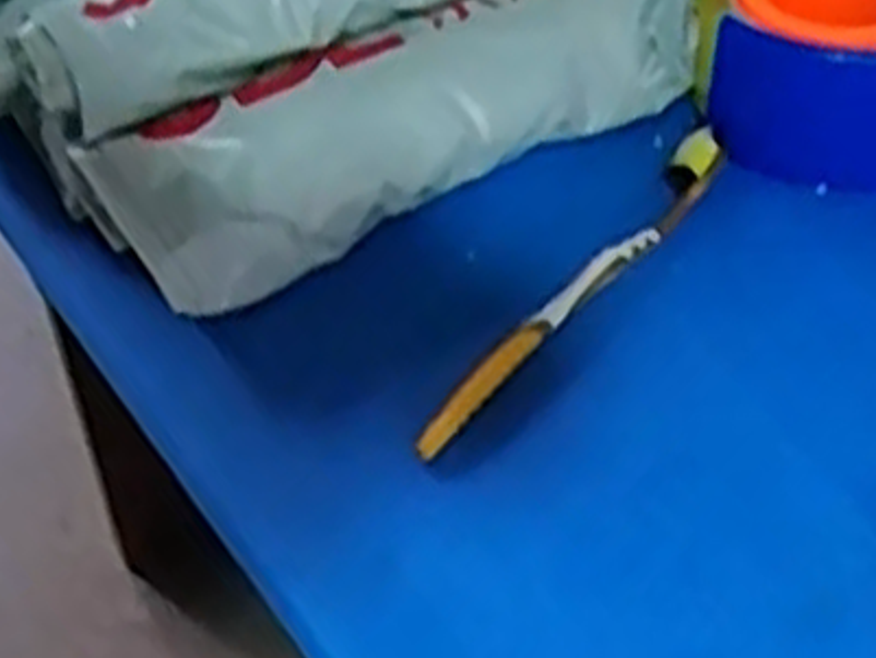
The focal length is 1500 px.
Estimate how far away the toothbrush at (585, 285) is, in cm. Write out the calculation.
Opposite edges: (717, 142), (421, 461)
Physical size across the view ≈ 15.1 cm
Size in pixels = √((717 − 421)² + (461 − 142)²) = 435 px
Depth = focal length × physical size ÷ size in pixels = 1500 × 15.1 ÷ 435 = 52.1 cm
